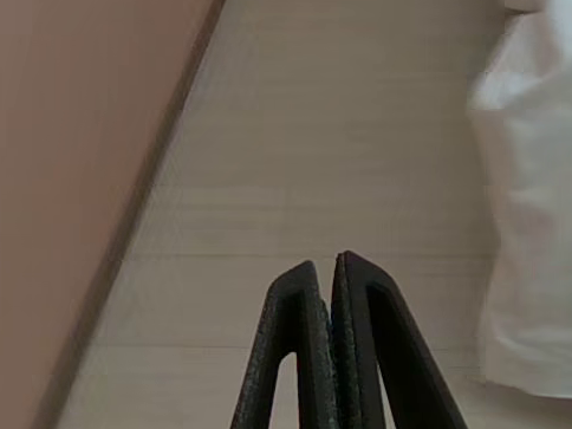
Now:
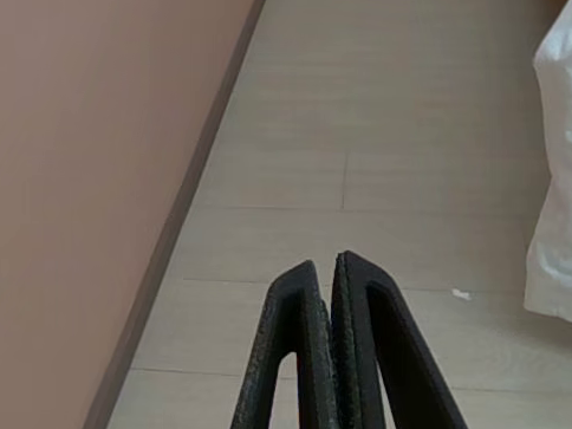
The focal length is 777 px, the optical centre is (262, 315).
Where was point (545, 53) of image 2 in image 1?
[480, 102]
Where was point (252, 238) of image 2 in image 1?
[188, 292]
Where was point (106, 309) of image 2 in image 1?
[5, 401]
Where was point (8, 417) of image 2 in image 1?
out of view
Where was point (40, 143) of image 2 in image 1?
out of view
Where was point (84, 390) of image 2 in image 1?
out of view
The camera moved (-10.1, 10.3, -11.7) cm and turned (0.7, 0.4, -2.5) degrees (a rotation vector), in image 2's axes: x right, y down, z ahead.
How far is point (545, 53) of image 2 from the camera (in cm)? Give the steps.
Match in image 1: (480, 102)
Lens distortion: small
With the camera's turn undone = (480, 102) rotated by (-0.7, -0.4, 2.5) degrees = (482, 122)
Shift in y = 122 - 53 = 69 px
Pixels from centre = 122 - 315 = -193 px
Depth = (focal length * move down - pixels from centre * move ahead) / shift = (777 * 10.3 - (-193) * (-11.7)) / 69 = (8003.1 - 2258.1) / 69 = 5745 / 69 = 83.3 cm
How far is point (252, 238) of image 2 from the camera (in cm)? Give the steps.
Match in image 1: (188, 292)
Lens distortion: small
With the camera's turn undone = (188, 292) rotated by (-0.7, -0.4, 2.5) degrees = (183, 298)
Shift in x = 183 - 252 = -69 px
Pixels from centre = 183 - 262 = -79 px
Depth = (focal length * move right - pixels from centre * move ahead) / shift = (777 * (-10.1) - (-79) * (-11.7)) / (-69) = (-7847.7 - 924.3) / (-69) = -8772 / (-69) = 127.1 cm
